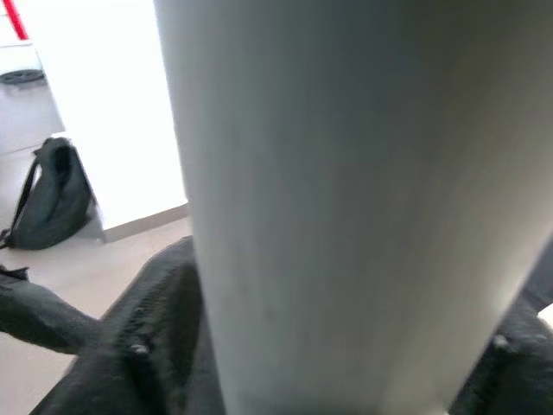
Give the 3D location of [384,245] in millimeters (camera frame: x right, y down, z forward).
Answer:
(15, 5, 48)

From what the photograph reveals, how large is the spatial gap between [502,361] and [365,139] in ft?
0.159

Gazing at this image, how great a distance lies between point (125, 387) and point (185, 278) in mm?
22

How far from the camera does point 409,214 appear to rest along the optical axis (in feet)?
0.152

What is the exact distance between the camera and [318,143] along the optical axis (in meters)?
0.043

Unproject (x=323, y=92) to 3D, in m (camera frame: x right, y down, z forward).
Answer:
(0.005, -0.014, 0.041)

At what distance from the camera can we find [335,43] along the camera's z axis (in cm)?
3.9

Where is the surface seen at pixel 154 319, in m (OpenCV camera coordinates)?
(-0.023, 0.021, 0.065)

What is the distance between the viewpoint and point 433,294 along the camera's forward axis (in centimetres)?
5.3

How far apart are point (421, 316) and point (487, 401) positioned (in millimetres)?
24

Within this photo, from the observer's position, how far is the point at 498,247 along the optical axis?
0.170 ft

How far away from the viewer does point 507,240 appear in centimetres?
5.2

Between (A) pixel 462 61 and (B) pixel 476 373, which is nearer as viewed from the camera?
(A) pixel 462 61

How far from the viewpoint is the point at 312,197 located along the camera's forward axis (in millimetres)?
46

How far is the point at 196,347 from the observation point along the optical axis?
0.071 meters

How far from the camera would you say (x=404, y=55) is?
3.8 cm

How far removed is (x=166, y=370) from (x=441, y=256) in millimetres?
52

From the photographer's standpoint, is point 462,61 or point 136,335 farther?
point 136,335
